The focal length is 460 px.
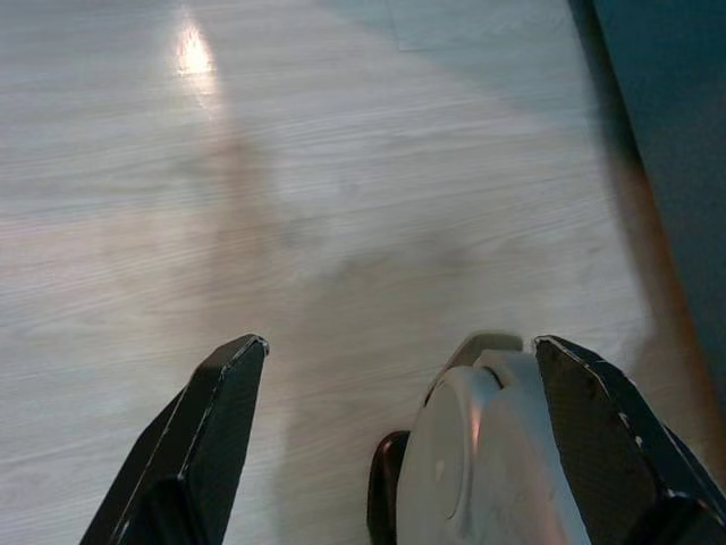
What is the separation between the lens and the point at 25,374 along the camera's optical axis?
0.463 meters

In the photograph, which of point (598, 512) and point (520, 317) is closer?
point (598, 512)

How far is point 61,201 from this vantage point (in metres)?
0.497

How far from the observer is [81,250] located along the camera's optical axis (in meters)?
0.490

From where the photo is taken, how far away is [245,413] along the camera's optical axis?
3.76 inches

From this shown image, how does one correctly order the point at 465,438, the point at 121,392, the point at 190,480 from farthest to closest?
the point at 121,392
the point at 465,438
the point at 190,480

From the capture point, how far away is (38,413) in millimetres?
459

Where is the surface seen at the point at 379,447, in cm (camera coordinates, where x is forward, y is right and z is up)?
(49.0, 1.3, -18.7)

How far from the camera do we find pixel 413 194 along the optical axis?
56.1cm

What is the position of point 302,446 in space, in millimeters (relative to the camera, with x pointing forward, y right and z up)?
(492, -69, -187)

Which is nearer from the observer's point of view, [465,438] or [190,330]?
[465,438]

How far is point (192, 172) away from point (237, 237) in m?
0.092

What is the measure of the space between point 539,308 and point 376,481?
27.3cm

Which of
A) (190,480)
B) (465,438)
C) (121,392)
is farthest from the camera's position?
(121,392)

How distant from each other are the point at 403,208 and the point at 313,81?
194 mm

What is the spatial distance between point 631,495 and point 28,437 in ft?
1.805

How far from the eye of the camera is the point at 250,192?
0.533m

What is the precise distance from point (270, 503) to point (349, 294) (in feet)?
0.765

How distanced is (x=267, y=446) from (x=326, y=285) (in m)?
0.182

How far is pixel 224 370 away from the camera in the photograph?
0.086 metres

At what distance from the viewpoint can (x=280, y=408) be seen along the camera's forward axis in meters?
0.494

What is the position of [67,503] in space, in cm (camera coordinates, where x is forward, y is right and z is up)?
(44.6, -29.0, -22.5)

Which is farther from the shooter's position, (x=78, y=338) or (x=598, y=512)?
(x=78, y=338)
